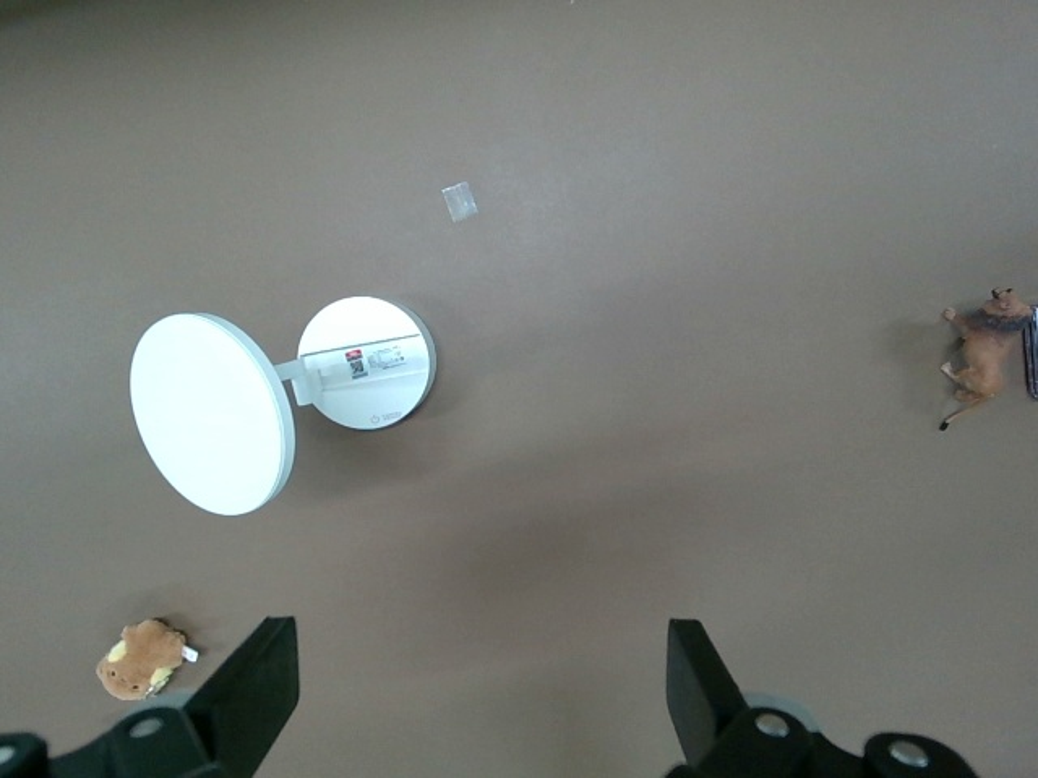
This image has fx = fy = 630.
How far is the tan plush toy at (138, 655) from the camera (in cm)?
62.0
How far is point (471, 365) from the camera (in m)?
0.580
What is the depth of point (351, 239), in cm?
56.6
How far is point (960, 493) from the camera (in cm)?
58.7
